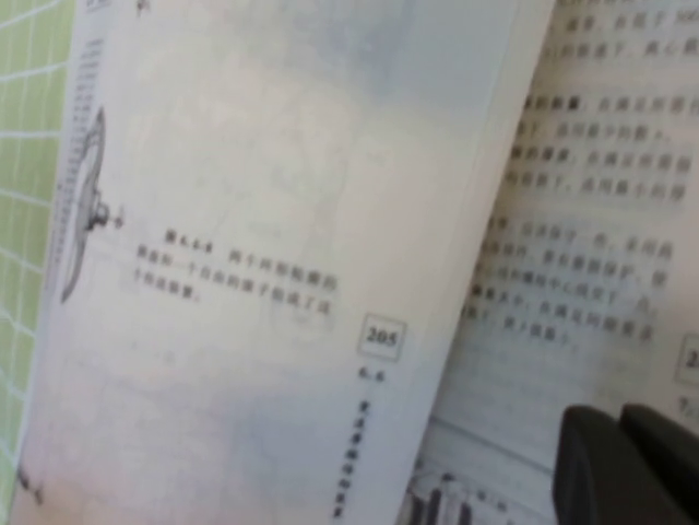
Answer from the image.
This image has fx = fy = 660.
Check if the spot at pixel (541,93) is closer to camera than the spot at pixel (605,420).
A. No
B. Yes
A.
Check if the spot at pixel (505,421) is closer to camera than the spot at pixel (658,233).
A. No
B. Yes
A.
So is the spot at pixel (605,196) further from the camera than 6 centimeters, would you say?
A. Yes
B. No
A.
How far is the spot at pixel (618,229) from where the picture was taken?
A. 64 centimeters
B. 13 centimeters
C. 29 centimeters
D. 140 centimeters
B.
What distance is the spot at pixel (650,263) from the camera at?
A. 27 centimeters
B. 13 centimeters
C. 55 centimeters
B.
